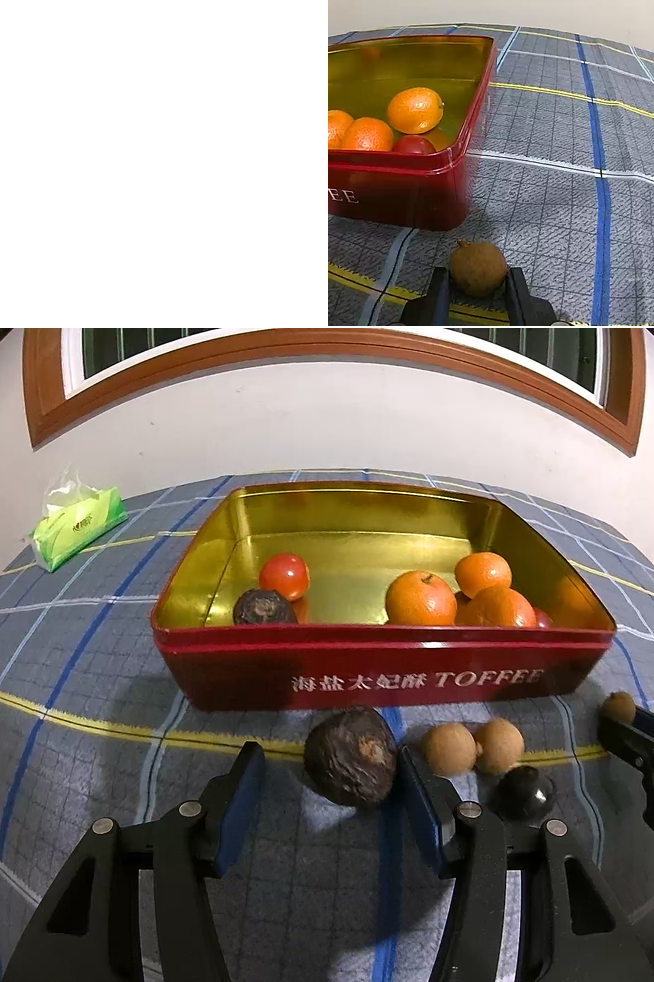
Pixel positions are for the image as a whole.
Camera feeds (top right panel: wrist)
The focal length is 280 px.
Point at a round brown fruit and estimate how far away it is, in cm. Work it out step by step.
Position in the image: (479, 268)
Edge pixels: (475, 297), (480, 241)
Span in the image = sqrt((480 - 475)^2 + (297 - 241)^2) = 56 px
Physical span ≈ 2.4 cm
Distance from the camera = focal length * physical span / span in the image = 280 * 2.4 / 56 = 12.0 cm
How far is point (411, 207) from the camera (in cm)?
13.5
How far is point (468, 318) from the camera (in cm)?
11.7
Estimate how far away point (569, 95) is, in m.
0.246
